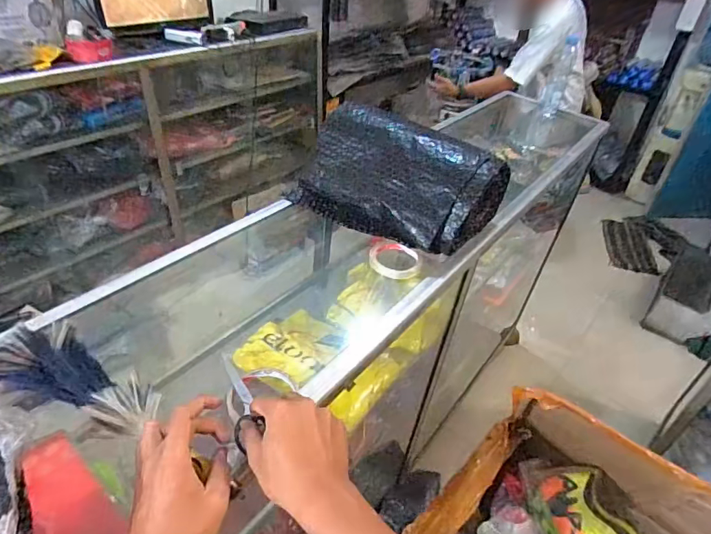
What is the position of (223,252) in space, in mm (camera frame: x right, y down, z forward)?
(-753, -81, 2639)

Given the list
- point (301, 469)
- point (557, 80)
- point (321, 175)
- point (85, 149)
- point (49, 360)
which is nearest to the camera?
point (301, 469)

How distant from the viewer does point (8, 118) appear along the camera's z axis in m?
1.470

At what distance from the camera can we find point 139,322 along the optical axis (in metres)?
2.227

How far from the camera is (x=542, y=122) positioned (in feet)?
5.058

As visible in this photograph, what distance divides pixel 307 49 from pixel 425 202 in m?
1.771

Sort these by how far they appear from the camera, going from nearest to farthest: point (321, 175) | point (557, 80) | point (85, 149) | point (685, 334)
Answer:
1. point (321, 175)
2. point (557, 80)
3. point (85, 149)
4. point (685, 334)

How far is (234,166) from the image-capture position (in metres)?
2.236

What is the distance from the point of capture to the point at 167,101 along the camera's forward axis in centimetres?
180.6

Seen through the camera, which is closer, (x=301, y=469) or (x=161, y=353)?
(x=301, y=469)

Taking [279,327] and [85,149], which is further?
[85,149]

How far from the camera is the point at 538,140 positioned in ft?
5.187

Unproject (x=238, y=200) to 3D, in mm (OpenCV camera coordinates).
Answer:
(-585, -331, 2304)

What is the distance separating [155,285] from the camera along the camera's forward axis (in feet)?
7.570

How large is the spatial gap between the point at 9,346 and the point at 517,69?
2108 millimetres

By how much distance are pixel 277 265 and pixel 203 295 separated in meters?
0.495

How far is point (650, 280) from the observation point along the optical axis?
235.7 centimetres

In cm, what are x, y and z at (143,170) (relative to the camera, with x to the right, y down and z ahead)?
(-83.6, -38.1, 181.9)

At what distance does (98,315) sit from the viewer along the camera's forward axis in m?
2.119

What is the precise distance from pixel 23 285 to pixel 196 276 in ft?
2.956

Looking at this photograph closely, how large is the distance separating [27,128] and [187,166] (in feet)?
1.991

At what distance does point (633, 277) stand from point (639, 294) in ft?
0.346

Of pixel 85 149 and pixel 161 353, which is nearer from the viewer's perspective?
pixel 85 149
